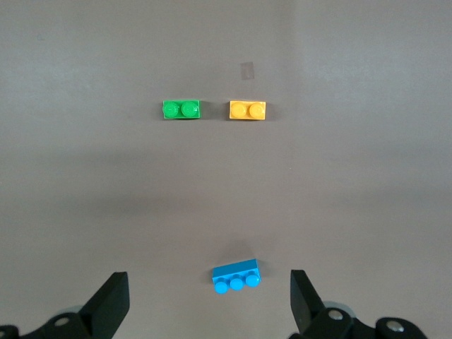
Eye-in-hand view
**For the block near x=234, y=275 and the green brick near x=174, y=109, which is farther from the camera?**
The block

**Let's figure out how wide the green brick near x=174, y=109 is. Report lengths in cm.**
~3 cm

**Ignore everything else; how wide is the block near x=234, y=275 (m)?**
~0.06 m

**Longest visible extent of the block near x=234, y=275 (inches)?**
~4 in

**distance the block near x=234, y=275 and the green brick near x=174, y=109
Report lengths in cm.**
~34 cm

